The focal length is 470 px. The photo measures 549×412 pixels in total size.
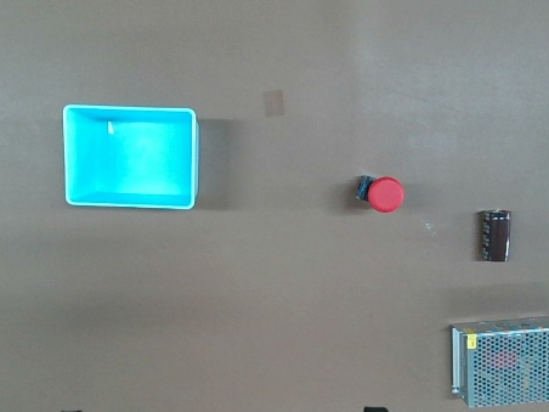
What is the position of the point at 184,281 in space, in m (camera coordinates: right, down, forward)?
(-0.117, 0.097, 0.597)

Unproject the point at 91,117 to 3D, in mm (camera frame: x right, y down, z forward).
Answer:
(-216, -104, 554)

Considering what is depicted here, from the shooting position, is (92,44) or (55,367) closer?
(92,44)

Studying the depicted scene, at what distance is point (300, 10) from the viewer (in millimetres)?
569

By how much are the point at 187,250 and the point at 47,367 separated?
251mm

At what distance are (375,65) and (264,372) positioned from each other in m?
0.41

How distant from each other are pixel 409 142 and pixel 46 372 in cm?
55.9

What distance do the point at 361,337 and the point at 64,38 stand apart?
52.2cm

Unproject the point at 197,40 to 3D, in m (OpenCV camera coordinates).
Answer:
(-0.092, -0.195, 0.570)

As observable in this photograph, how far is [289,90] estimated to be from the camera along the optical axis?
57.8cm

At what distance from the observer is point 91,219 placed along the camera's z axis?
58.7 cm

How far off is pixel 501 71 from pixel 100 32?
0.48 metres

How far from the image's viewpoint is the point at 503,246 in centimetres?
57.6

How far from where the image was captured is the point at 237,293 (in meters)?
0.60

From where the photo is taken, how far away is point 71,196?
51.4cm

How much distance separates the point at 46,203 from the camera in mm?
585

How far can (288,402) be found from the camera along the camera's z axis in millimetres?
615

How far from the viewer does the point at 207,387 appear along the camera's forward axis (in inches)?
24.05

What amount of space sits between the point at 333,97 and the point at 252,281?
0.25 meters

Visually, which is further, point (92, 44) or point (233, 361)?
point (233, 361)
